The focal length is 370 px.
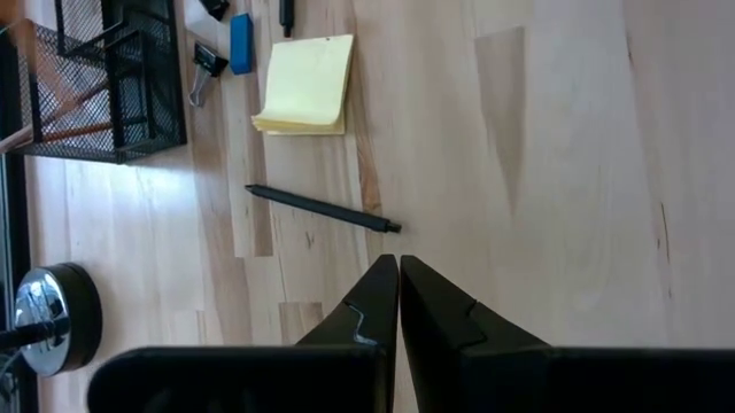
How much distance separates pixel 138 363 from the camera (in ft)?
0.11

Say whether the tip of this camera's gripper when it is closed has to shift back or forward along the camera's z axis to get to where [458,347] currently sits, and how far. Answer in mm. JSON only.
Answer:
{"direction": "back", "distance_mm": 51}

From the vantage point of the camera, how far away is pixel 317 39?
0.29 meters

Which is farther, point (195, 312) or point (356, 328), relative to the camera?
point (195, 312)

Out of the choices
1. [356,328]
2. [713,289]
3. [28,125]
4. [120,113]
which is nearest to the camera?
[356,328]

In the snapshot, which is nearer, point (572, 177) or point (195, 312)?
point (572, 177)

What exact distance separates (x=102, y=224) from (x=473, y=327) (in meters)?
0.48

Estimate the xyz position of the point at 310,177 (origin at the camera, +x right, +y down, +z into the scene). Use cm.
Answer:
(-4.8, -2.6, 29.8)

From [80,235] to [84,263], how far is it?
3.3 cm

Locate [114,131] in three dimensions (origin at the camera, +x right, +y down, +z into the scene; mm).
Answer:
(-245, -75, 352)

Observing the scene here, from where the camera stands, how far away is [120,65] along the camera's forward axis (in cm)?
36.4

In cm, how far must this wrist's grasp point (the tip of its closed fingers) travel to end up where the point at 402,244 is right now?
15.6

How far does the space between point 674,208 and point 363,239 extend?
7.42 inches

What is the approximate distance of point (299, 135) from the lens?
0.30 m

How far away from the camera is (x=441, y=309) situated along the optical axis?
0.233 feet

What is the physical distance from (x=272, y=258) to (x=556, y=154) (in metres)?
0.23

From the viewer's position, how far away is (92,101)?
13.35 inches

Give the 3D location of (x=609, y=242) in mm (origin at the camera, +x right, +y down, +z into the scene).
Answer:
(137, 19, 211)

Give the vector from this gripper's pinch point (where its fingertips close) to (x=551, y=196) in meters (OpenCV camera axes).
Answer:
(0.099, -0.027, 0.114)

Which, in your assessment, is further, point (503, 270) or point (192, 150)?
point (192, 150)

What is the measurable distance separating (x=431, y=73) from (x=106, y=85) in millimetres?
309

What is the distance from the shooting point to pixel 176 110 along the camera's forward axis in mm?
358

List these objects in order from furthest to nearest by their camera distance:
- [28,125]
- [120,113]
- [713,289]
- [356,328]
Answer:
[120,113], [28,125], [713,289], [356,328]

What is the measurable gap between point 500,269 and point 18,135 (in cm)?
38.1

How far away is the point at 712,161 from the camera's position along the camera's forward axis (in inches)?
7.54

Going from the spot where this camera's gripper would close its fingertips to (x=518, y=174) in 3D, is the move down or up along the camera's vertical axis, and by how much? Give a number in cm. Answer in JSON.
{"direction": "up", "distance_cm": 4.1}

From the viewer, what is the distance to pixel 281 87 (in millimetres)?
303
